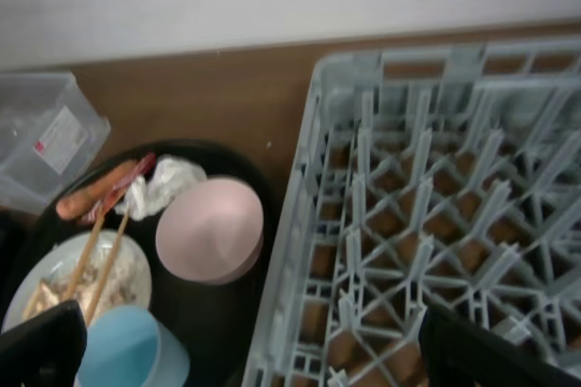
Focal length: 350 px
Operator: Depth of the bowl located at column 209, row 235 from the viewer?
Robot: 41.3 cm
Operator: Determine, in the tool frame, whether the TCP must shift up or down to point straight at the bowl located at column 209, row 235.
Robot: down
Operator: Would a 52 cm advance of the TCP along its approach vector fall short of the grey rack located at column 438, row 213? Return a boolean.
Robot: false
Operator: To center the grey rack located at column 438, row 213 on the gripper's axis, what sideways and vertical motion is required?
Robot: 19.1 cm right, then 9.4 cm down
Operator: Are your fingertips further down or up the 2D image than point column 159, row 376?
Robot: up
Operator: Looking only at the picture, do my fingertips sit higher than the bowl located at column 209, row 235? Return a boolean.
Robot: false
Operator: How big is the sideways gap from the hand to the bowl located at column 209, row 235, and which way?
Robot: 4.7 cm left
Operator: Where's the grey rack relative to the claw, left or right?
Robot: right
